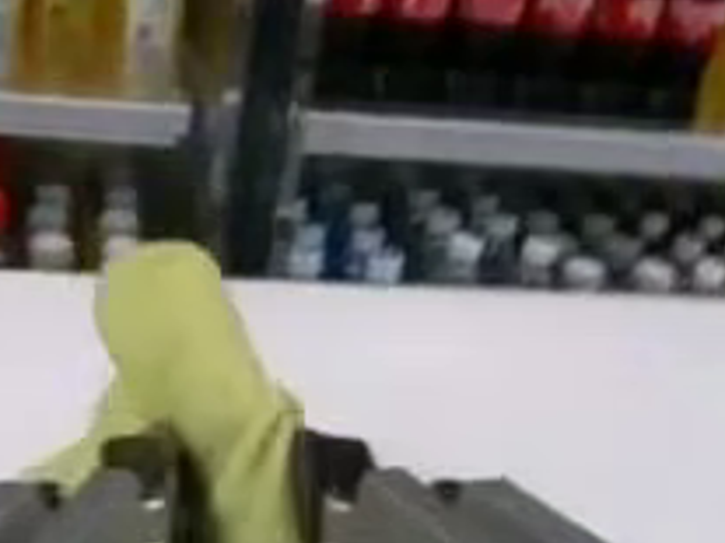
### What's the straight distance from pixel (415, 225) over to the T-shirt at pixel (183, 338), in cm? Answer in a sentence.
In the real scene, pixel (415, 225) and the T-shirt at pixel (183, 338) are separated by 104.9 centimeters, point to point.

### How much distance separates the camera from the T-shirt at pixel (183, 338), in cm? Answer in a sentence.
The distance from the camera to the T-shirt at pixel (183, 338) is 24.6 centimeters.

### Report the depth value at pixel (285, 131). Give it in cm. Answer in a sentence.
The distance from the camera to pixel (285, 131) is 100.0 centimeters.

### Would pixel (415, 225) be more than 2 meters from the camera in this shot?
No.

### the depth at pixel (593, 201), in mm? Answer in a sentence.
The estimated depth of pixel (593, 201) from the camera is 1473 millimeters.

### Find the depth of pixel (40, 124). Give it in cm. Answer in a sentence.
Seen from the camera, pixel (40, 124) lies at a depth of 100.4 centimeters.

